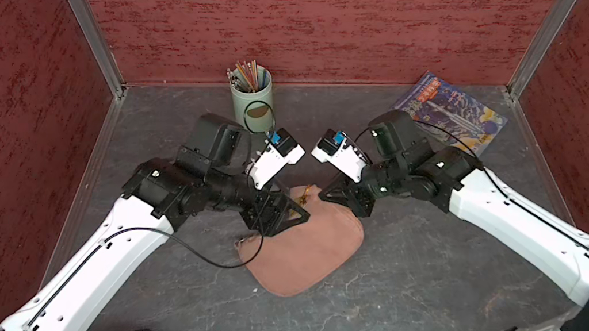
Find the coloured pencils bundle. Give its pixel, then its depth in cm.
(244, 73), 106.5 cm
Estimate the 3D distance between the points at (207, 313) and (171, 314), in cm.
7.3
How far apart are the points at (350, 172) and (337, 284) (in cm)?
31.9
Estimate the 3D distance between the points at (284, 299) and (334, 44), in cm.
66.9
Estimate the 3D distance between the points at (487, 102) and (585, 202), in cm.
35.8
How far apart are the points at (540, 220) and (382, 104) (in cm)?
73.3
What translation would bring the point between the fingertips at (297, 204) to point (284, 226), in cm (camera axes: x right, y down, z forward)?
-1.9, 2.1, -6.2
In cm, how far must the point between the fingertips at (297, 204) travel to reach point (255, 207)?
10.4
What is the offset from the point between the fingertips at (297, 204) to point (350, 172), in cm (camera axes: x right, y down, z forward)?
8.7, -5.7, -1.5
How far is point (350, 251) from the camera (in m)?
0.796
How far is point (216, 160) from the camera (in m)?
0.565
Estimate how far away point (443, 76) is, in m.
1.234
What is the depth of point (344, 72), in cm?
124.0
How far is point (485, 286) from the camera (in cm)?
87.8
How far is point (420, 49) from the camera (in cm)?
117.2
